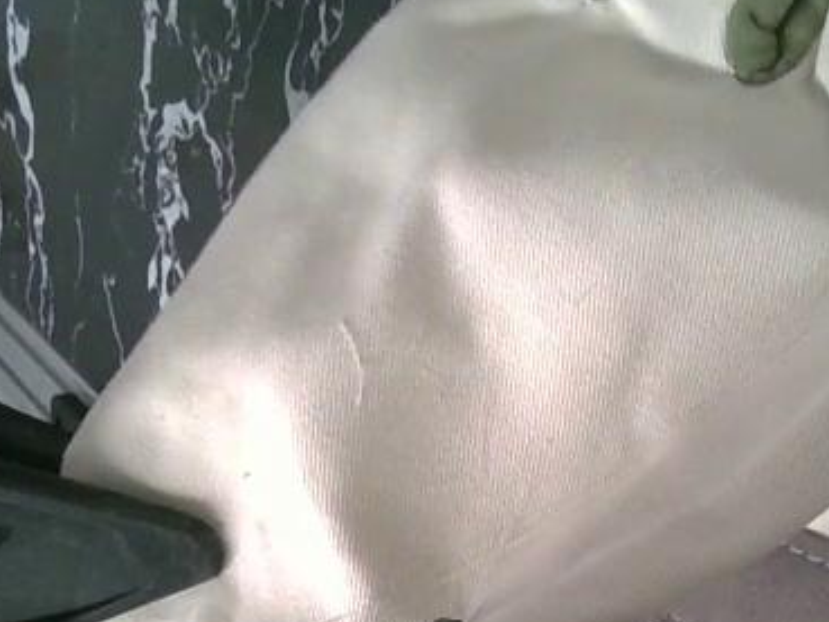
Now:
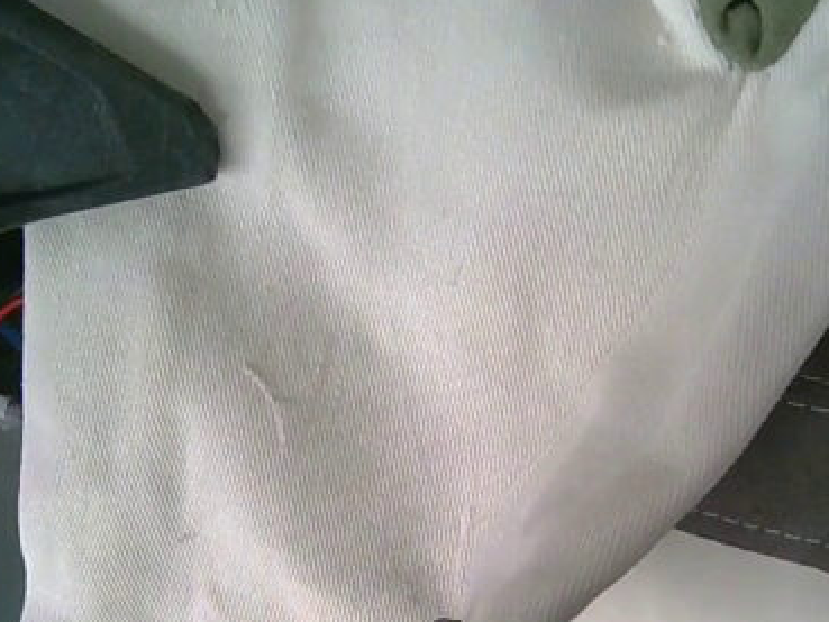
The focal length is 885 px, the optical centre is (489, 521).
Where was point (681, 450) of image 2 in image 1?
moved
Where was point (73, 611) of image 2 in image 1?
out of view
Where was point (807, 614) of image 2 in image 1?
out of view
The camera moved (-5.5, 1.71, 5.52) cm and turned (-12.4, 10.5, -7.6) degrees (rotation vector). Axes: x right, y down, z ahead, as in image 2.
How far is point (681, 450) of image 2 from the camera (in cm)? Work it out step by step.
Match in image 1: it moved, so can't triangulate
Estimated depth ~ 12.9 cm
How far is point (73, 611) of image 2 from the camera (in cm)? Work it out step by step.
Match in image 1: out of view, so can't triangulate
Estimated depth ~ 16.5 cm
